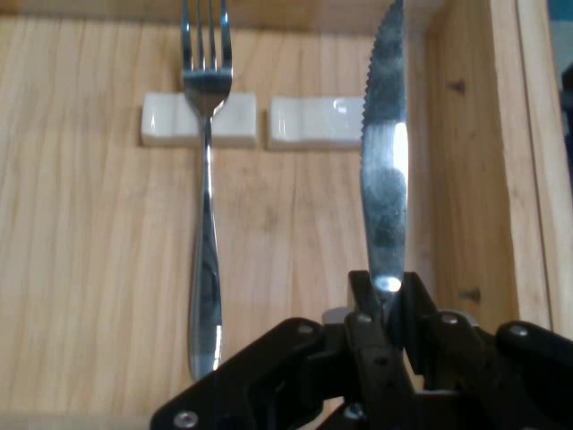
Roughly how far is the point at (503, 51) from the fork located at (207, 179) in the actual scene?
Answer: Approx. 18.6 centimetres.
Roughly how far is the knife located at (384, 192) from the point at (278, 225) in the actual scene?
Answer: Approx. 17.8 centimetres.
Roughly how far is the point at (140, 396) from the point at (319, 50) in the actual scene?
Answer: Approx. 25.8 centimetres.
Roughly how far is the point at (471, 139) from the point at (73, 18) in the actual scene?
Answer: Approx. 28.4 centimetres.
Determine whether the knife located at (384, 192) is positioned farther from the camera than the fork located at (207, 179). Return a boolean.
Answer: False
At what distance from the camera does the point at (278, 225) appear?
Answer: Approx. 34.8 centimetres.
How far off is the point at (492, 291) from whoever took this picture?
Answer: Approx. 27.7 centimetres.
